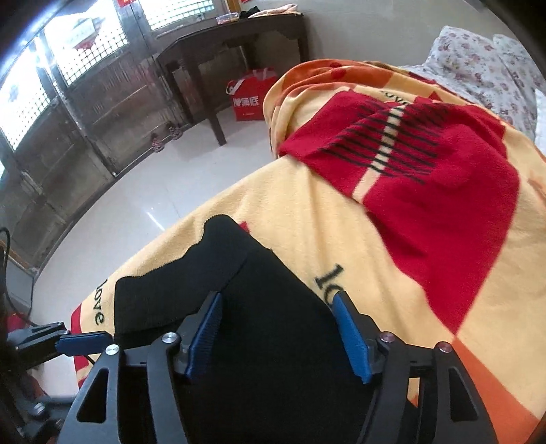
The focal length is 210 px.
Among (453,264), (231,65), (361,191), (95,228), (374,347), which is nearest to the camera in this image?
(374,347)

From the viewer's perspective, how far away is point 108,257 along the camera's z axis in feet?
3.35

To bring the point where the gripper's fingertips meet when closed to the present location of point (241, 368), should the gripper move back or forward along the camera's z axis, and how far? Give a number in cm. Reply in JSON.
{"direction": "back", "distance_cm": 3.6}

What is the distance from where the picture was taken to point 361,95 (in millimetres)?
167

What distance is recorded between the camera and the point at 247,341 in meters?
0.10

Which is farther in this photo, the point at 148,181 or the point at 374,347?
the point at 148,181

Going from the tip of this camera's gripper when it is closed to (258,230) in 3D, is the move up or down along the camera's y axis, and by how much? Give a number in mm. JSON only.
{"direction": "up", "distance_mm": 46}

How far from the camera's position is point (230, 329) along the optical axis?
4.10 inches

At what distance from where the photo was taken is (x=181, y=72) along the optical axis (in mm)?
1274

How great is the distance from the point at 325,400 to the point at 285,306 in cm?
5.4

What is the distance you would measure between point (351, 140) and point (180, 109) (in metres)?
2.08

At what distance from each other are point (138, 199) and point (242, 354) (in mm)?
1520

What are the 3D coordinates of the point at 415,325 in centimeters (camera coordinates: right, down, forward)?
(8.5, 5.0, 9.9)

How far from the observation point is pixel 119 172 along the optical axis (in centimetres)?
156.7

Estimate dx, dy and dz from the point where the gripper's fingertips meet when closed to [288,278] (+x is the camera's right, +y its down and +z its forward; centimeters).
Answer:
(0.7, -1.7, -1.4)

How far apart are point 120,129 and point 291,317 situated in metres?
2.17

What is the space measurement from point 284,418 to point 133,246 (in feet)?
4.01

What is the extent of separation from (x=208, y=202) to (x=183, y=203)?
0.99 m

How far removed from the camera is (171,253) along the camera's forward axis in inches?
6.70

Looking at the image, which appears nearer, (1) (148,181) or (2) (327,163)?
(2) (327,163)

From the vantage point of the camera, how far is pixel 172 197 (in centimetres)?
111.6

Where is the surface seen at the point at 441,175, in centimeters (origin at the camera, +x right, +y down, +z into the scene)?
(12.6, -5.0, 11.6)

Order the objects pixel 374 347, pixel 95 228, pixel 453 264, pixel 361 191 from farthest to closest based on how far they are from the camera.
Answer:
pixel 95 228 → pixel 361 191 → pixel 453 264 → pixel 374 347

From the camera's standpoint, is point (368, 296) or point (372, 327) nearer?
point (372, 327)

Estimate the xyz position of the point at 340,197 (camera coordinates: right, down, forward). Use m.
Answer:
(0.054, -0.036, 0.165)

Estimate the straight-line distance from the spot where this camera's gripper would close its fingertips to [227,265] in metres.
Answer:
0.04

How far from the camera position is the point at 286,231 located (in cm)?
15.9
